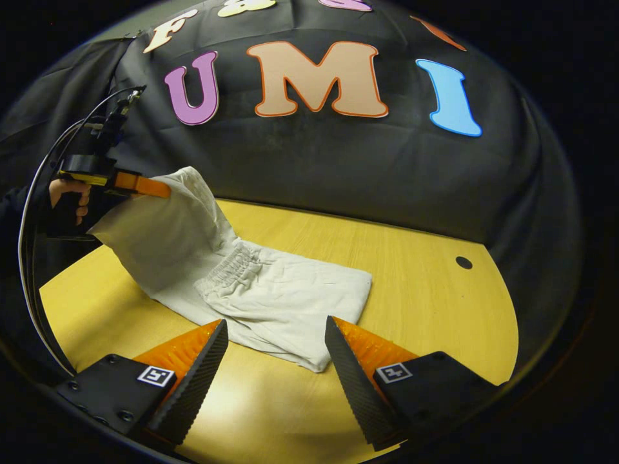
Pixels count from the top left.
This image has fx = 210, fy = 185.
Out of pixel <227, 168> and the yellow table near <429, 303>, closest to the camera is the yellow table near <429, 303>.
The distance between the camera and pixel <274, 354> comes out to 22.9 cm.
The distance from the camera to pixel <137, 296> is 28.8 cm.
Between pixel <289, 155> and pixel <339, 276>, the one closer to the camera is pixel <339, 276>.
When pixel <260, 138> and pixel <349, 296> are compared by camera distance, the farther is pixel <260, 138>.
